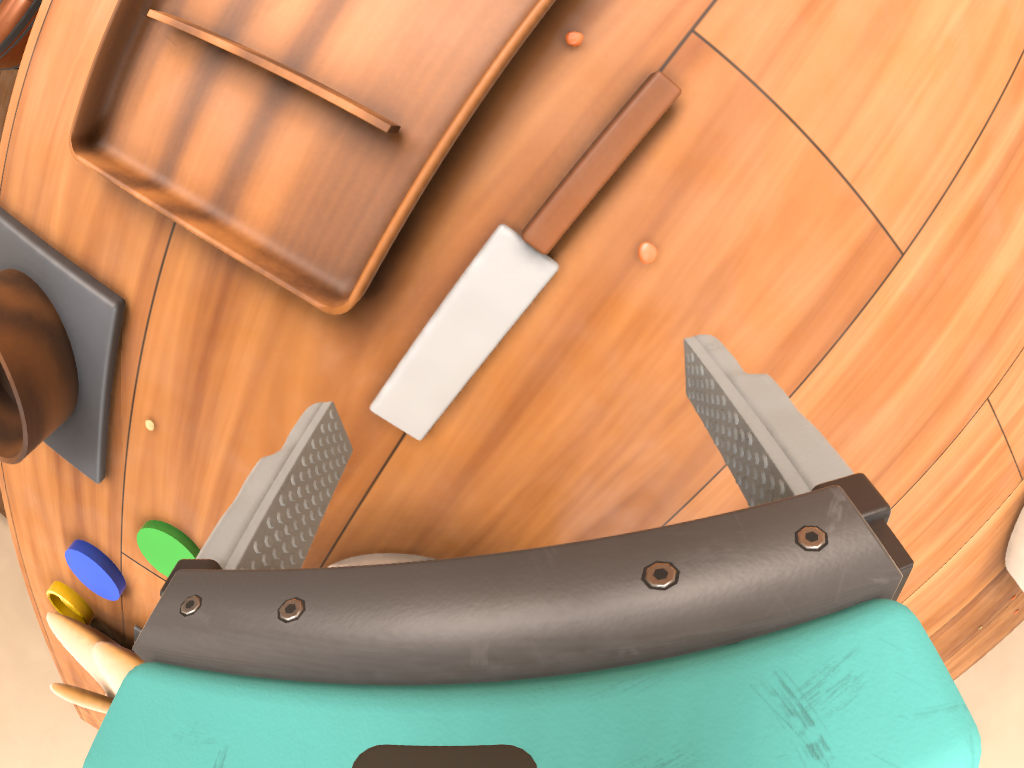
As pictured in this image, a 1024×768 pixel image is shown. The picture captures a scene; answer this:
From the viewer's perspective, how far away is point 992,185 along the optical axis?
0.154 metres

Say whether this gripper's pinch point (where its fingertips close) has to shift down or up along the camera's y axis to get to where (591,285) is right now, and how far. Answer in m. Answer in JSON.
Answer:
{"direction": "up", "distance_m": 0.043}

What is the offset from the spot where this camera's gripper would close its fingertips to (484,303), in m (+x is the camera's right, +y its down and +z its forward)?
(-0.009, -0.035, 0.037)

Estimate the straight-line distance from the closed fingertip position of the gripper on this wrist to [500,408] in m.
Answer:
0.064

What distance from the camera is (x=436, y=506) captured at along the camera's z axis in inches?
9.57

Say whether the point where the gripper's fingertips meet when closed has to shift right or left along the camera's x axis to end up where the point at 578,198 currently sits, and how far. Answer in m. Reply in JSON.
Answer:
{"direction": "right", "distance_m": 0.024}

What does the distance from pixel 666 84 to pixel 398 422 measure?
0.173 m

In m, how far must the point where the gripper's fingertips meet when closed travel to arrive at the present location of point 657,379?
0.085

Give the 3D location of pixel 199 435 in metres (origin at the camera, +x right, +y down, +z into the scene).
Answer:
(-0.165, 0.027, 0.227)

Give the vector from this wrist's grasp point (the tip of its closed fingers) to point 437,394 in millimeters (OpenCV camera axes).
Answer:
(-30, 0, 56)

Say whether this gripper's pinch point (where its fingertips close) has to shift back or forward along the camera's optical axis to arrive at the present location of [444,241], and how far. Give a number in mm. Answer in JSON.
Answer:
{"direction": "forward", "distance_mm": 30}

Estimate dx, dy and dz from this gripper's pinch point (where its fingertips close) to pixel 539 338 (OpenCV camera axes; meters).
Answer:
(0.012, -0.023, 0.048)

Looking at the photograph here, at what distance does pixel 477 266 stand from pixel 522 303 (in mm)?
22

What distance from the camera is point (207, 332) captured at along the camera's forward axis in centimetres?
20.0

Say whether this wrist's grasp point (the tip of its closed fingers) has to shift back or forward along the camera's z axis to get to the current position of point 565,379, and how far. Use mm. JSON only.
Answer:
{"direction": "forward", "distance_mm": 56}

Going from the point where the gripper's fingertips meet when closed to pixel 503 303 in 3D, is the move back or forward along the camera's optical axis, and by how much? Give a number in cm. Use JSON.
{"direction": "forward", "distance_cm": 3.7}

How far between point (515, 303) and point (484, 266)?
0.062 feet

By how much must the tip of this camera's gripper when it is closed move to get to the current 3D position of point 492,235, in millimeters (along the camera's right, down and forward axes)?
(-6, -59, 26)

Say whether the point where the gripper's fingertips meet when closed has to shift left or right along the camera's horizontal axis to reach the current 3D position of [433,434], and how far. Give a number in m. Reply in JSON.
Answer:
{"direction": "left", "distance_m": 0.034}

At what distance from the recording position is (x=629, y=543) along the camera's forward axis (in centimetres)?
6.2
